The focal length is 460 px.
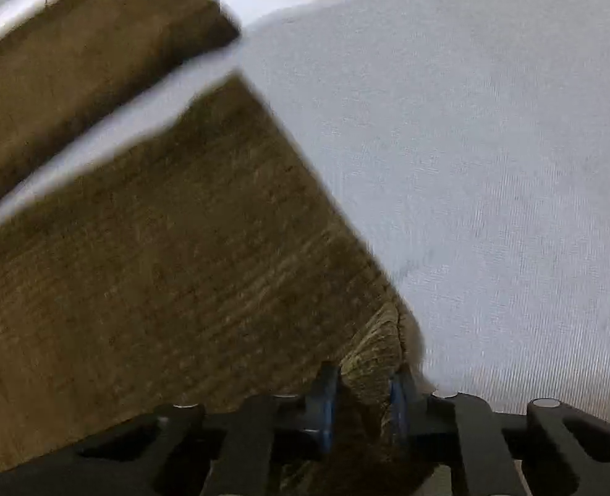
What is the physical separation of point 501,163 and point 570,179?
0.116ft

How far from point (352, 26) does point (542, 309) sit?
205 millimetres

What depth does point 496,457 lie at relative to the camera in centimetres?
6.6

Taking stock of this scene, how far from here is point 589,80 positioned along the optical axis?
221 millimetres

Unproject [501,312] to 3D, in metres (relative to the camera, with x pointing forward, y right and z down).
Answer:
(0.172, 0.078, 0.026)

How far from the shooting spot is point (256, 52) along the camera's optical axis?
0.898ft

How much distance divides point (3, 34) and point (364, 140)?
0.387m

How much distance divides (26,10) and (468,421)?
1.787 ft

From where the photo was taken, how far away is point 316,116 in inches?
9.25

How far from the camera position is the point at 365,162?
8.48 inches

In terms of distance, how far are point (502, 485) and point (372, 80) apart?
8.81 inches

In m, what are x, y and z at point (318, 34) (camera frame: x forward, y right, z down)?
(0.270, 0.005, -0.134)

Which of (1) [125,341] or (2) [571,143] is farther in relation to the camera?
(2) [571,143]

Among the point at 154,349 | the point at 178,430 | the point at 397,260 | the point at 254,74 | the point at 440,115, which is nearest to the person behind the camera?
the point at 178,430

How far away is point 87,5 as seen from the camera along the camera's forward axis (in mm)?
330

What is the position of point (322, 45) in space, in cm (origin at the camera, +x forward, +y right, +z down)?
(26.4, 0.8, -12.3)

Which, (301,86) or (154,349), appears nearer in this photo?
(154,349)

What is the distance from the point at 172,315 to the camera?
0.542ft

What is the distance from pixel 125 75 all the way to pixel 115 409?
0.672 feet

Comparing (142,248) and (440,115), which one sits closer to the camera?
(142,248)

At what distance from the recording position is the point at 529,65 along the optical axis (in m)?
0.232

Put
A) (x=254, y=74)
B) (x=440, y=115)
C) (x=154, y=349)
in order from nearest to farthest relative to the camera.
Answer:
1. (x=154, y=349)
2. (x=440, y=115)
3. (x=254, y=74)

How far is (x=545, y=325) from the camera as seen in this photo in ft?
0.544
